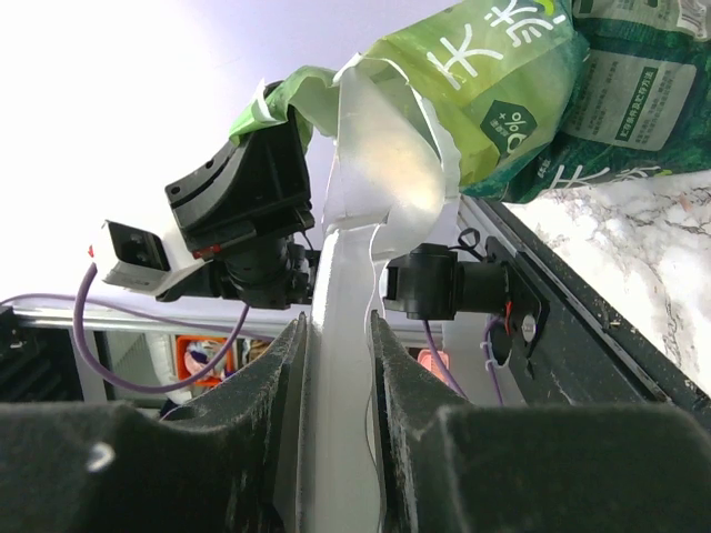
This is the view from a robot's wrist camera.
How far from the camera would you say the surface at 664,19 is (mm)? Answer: ~228 mm
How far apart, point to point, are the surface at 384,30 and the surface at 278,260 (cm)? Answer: ~47.2 cm
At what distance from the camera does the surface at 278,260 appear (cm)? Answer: ~38.0 cm
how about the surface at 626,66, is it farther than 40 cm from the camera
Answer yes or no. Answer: No
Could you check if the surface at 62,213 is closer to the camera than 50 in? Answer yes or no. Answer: Yes
